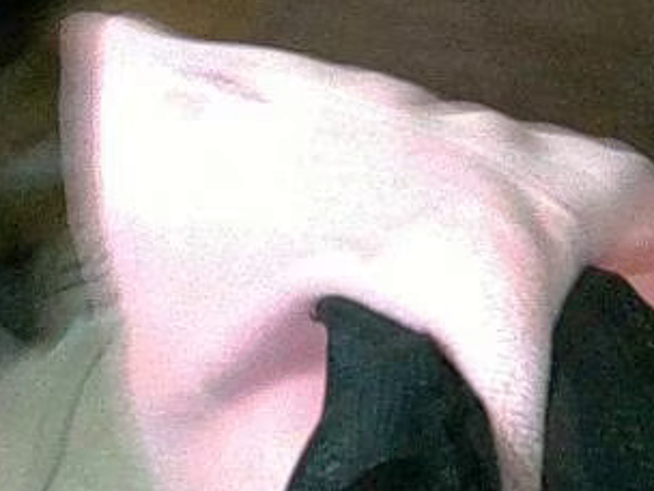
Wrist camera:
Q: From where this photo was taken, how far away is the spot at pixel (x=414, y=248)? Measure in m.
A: Approx. 0.082 metres.
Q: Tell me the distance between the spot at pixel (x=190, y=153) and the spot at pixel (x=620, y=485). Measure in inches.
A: Approx. 4.0 inches.
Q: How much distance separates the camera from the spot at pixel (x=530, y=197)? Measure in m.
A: Approx. 0.097 metres.
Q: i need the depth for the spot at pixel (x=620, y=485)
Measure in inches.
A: Approx. 2.4 inches.
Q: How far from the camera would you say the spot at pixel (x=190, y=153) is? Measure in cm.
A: Approx. 14.8 centimetres.
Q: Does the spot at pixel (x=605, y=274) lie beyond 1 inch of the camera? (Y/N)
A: Y.
